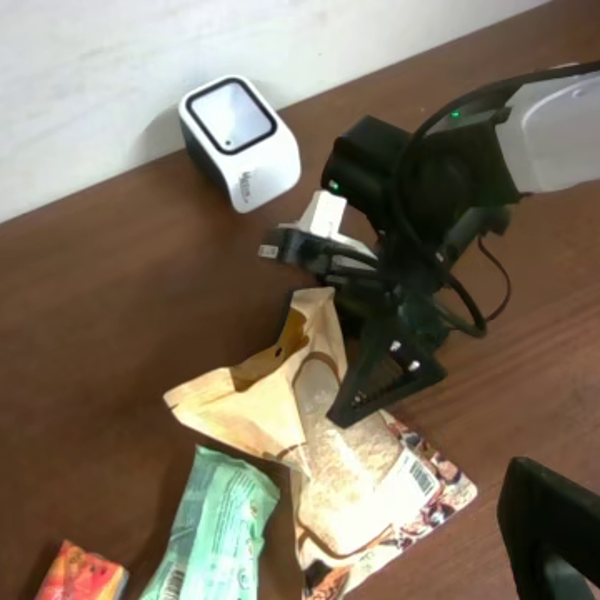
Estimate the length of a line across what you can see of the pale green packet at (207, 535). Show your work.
Physical span ≈ 6.3 cm
Opposite edges: (174, 523), (258, 554)
Span in the image = √((258 - 174)² + (554 - 523)²) = 90 px
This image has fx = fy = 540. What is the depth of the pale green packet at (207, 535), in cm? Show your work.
Distance = focal length · physical span / span in the image = 540 · 6.3 / 90 = 37.8 cm
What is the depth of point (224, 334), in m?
0.50
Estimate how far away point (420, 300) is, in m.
0.36
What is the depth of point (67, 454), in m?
0.45
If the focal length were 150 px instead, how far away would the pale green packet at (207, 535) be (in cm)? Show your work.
Distance = focal length · physical span / span in the image = 150 · 6.3 / 90 = 10.5 cm
